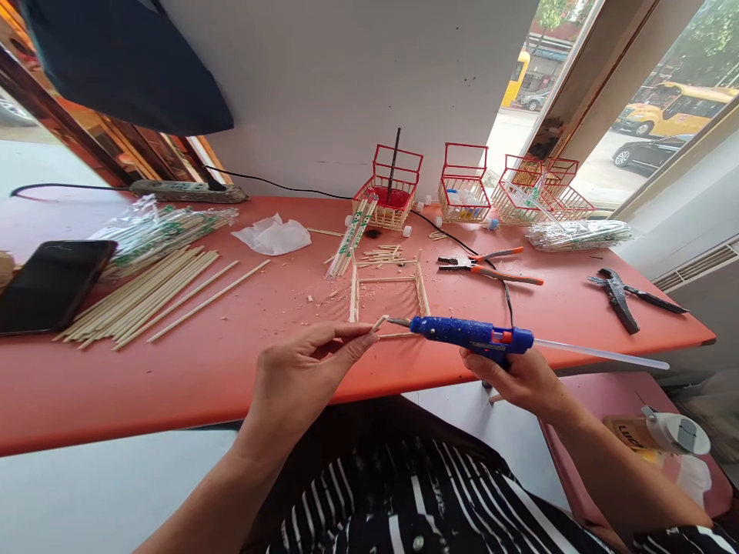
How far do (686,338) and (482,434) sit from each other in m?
0.800

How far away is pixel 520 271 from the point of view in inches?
16.96

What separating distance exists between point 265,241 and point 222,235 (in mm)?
89

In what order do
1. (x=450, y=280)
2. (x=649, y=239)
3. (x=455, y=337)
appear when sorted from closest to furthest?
(x=455, y=337)
(x=450, y=280)
(x=649, y=239)

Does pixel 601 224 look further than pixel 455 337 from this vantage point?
Yes

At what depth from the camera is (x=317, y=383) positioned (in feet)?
0.682

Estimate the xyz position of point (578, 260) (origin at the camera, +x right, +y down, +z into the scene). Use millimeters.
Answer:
(459, -50, 449)

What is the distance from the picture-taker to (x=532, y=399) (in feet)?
0.599

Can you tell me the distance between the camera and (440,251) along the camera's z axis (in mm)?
473

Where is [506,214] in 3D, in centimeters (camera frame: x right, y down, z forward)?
(31.7, -19.7, 51.7)

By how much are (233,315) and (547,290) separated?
0.500m

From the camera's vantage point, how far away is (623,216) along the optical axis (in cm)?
82.7

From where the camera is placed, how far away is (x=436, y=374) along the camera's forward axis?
0.965 ft

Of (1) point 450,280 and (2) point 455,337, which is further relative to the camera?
(1) point 450,280

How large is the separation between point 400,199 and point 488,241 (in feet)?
0.742

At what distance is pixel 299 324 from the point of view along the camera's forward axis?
1.203 ft

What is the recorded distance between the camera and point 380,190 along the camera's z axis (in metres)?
0.535

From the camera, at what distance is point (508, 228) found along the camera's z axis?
535 mm

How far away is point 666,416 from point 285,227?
86.6cm

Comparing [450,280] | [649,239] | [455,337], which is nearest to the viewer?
[455,337]

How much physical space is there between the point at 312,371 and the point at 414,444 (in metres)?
0.274

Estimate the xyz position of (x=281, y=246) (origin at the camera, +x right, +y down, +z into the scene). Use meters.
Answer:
(-0.142, -0.070, 0.482)
